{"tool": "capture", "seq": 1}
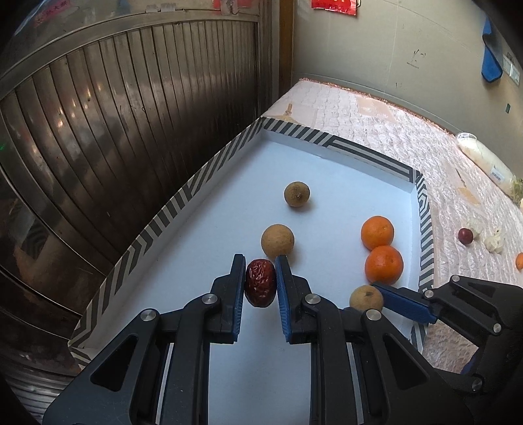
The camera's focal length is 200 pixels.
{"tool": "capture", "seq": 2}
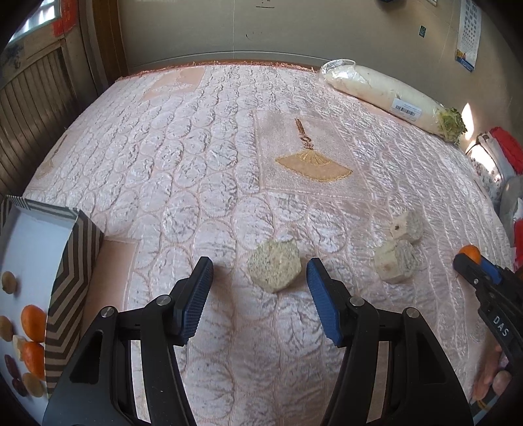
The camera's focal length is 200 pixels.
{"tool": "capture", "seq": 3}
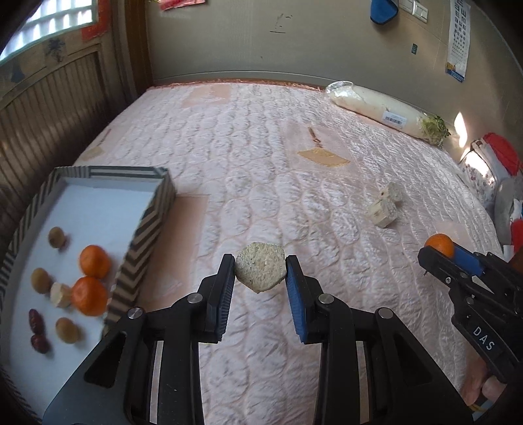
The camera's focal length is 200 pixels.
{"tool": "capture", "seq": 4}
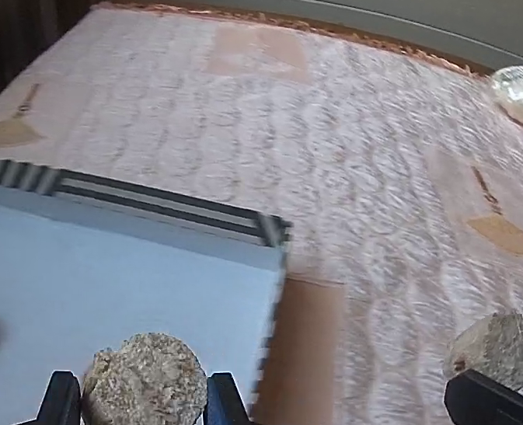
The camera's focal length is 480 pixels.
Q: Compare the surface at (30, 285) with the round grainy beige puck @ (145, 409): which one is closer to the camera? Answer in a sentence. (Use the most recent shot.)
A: Comparing how far the surface at (30, 285) and the round grainy beige puck @ (145, 409) are from the camera, the nearer is the round grainy beige puck @ (145, 409).
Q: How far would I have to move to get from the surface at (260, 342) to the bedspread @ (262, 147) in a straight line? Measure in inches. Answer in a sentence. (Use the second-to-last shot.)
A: The distance separating the surface at (260, 342) and the bedspread @ (262, 147) is roughly 9.1 inches.
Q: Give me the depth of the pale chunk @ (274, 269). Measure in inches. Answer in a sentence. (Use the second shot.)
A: From where the picture was taken, the pale chunk @ (274, 269) is about 4.4 inches away.
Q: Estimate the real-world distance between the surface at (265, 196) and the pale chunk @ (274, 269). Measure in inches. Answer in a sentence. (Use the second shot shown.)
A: The distance separating the surface at (265, 196) and the pale chunk @ (274, 269) is roughly 2.6 inches.
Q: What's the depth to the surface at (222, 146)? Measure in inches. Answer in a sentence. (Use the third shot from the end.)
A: The surface at (222, 146) sits 7.4 inches from the camera.
